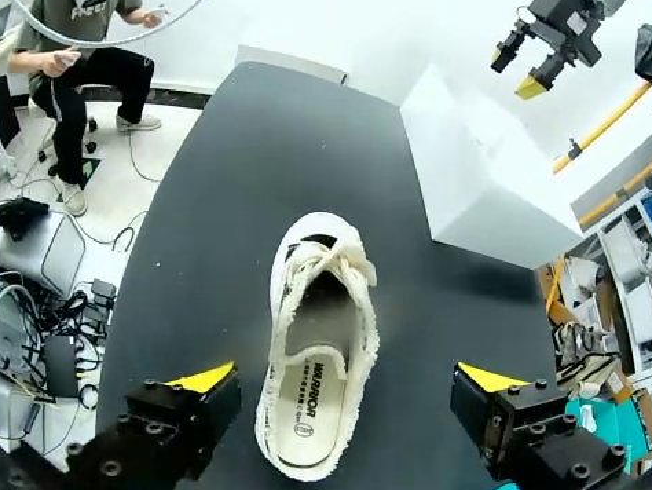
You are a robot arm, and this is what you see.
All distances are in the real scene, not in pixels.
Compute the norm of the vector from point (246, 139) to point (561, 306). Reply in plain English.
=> roughly 220.7 centimetres
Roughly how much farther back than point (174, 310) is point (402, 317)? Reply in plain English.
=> 8.1 centimetres more distance.
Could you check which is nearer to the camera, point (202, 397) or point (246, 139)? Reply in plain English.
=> Point (202, 397), I think.
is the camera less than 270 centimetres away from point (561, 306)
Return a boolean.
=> True
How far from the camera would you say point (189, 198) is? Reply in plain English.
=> Its depth is about 31.8 centimetres.
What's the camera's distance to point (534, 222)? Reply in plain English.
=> About 35.6 centimetres.
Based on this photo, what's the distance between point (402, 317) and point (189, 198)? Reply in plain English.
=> roughly 29.3 centimetres
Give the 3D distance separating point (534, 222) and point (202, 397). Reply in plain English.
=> They're about 45.8 centimetres apart.
